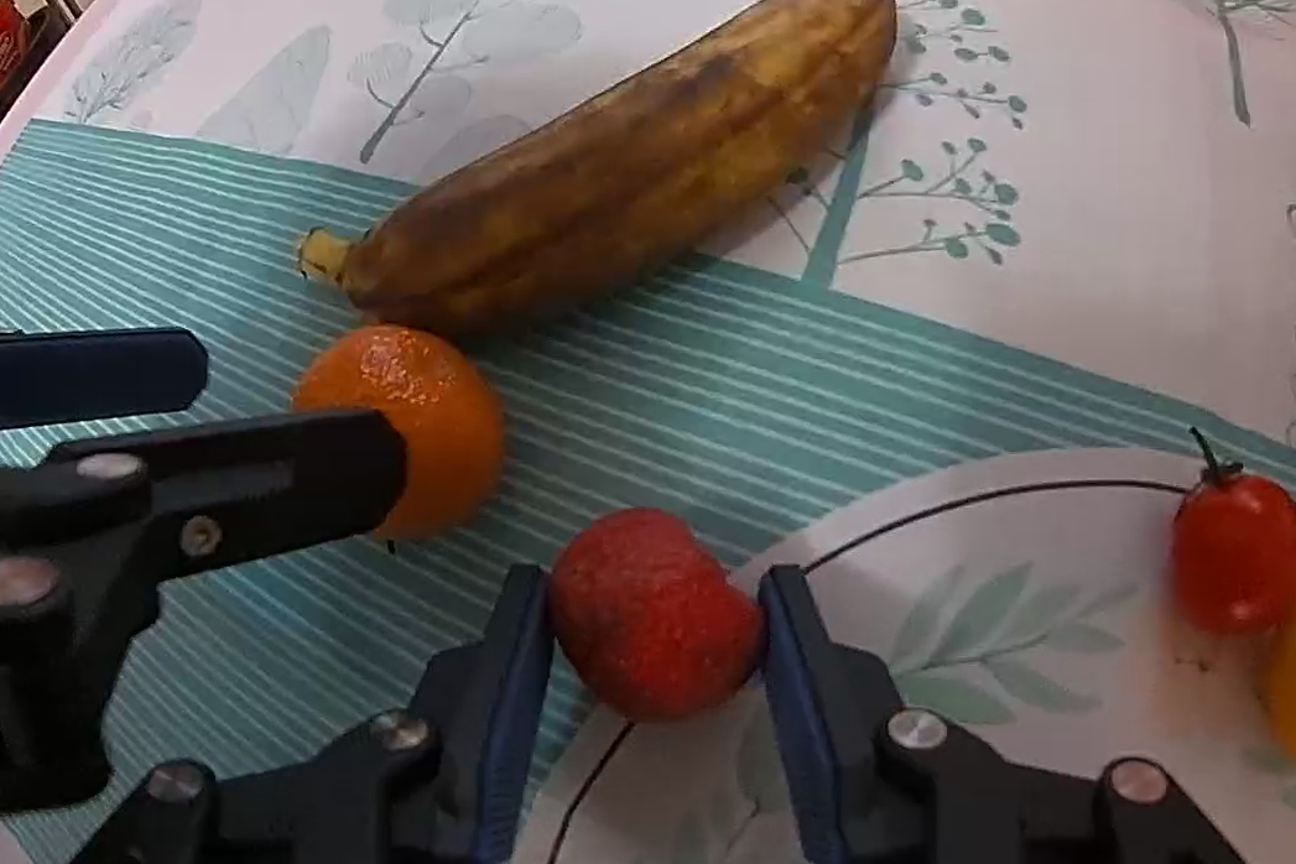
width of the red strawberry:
3 cm.
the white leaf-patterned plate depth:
11 cm.
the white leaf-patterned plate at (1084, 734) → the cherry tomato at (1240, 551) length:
4 cm.
